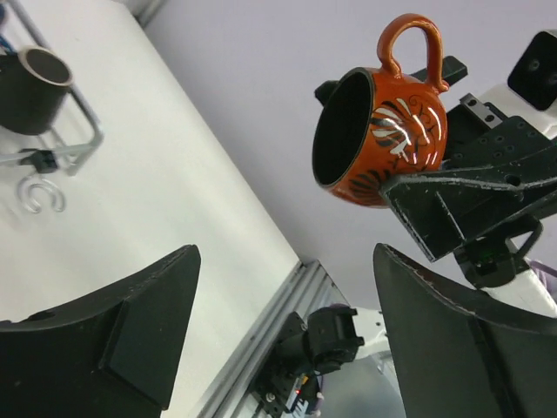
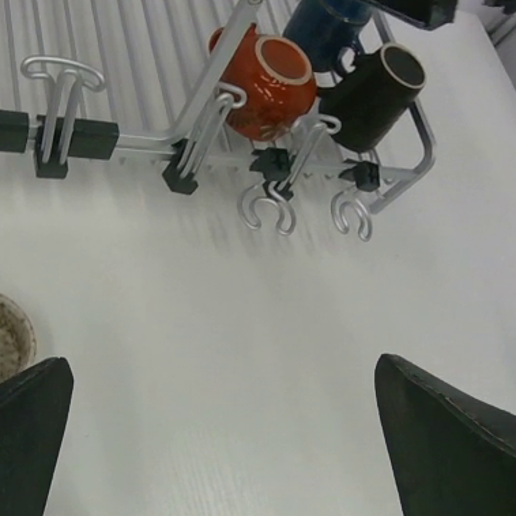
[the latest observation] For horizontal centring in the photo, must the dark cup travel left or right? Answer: left
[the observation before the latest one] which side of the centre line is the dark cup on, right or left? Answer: left
